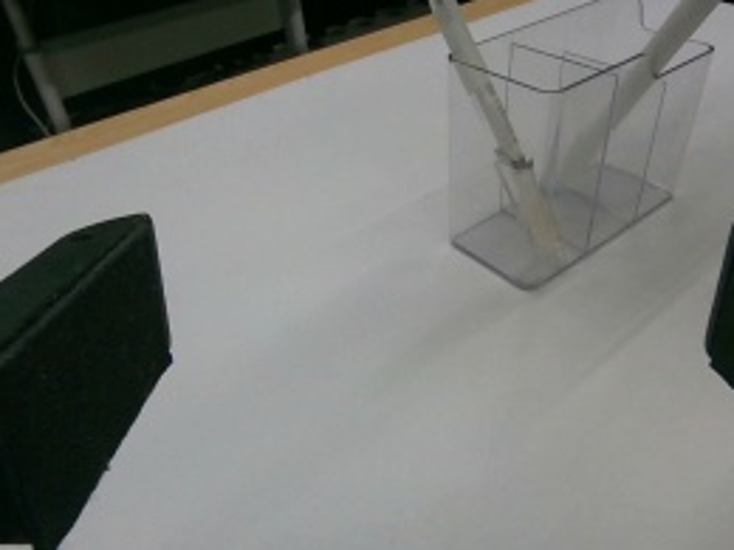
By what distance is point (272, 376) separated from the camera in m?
0.271

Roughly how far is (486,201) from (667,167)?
4.31 inches

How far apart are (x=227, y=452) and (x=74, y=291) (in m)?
0.187

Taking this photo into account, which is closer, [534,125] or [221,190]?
[534,125]

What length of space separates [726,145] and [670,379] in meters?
0.219

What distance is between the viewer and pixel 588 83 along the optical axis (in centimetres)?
23.9

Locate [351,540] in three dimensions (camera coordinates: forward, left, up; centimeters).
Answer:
(20.9, 0.5, -9.0)

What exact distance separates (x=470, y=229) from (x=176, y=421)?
0.548 ft

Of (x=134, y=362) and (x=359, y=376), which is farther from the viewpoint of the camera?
(x=359, y=376)

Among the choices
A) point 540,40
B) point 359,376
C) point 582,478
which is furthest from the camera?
point 540,40

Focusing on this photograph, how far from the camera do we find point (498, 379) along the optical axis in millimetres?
257

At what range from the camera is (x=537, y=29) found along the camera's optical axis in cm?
29.6

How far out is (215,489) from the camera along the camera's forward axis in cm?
23.0

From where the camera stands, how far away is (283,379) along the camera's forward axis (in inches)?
10.56

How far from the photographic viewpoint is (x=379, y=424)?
245mm

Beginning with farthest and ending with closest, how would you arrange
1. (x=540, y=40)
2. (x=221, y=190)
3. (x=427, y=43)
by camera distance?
1. (x=427, y=43)
2. (x=221, y=190)
3. (x=540, y=40)

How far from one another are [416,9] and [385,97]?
2.544 meters

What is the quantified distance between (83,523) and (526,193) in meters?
0.218

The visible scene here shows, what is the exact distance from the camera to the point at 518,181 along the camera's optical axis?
0.268 metres

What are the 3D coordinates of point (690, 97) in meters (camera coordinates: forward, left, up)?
(0.299, -0.162, 0.089)

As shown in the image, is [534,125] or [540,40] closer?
[534,125]

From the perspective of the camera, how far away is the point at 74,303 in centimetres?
6.8

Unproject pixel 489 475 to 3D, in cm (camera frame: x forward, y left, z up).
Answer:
(22.2, -4.5, -7.3)
